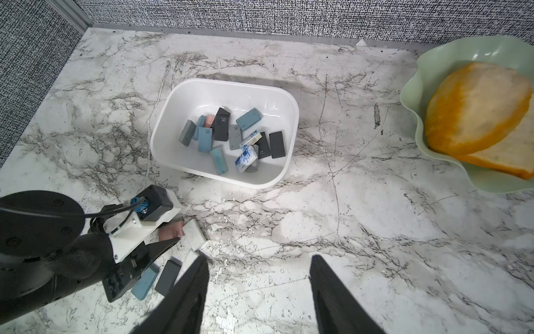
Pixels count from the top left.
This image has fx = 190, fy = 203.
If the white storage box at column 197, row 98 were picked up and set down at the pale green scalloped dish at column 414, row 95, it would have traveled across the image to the right.
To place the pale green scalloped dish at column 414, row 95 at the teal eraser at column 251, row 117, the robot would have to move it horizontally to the left in the image.
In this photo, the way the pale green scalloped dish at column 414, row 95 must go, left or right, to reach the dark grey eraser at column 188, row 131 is left.
